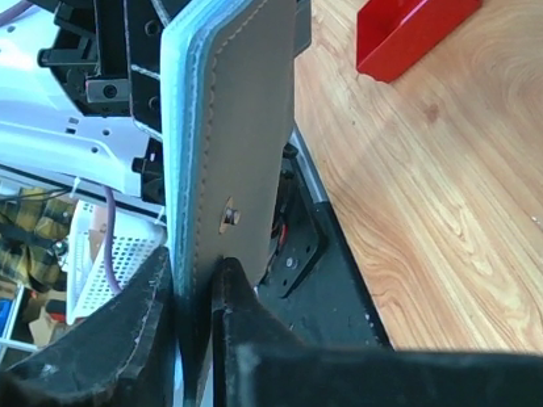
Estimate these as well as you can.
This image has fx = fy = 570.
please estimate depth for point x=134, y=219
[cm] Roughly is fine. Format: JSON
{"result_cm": 91}
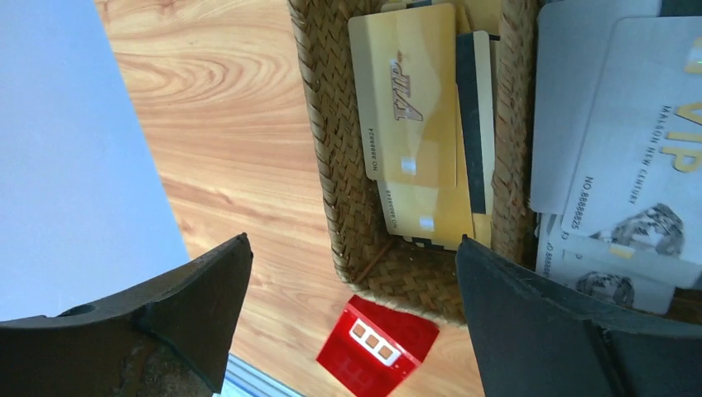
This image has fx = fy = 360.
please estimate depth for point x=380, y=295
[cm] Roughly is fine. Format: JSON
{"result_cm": 18}
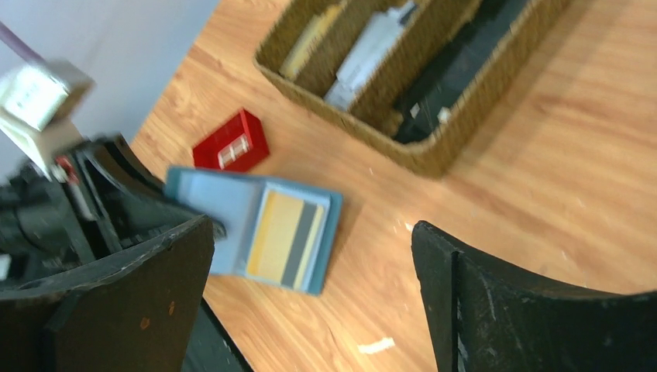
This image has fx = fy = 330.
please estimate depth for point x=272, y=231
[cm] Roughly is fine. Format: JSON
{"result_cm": 31}
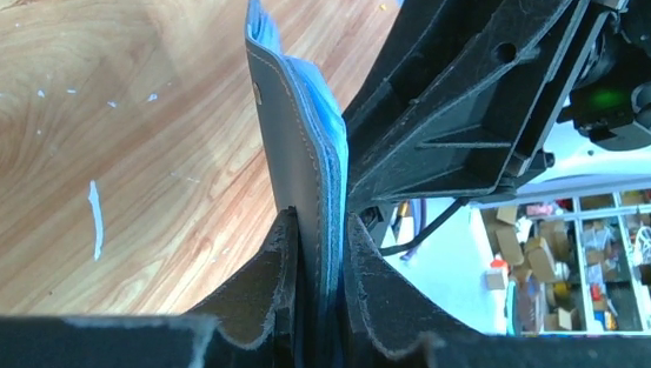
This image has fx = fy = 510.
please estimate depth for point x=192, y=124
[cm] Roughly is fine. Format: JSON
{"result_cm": 28}
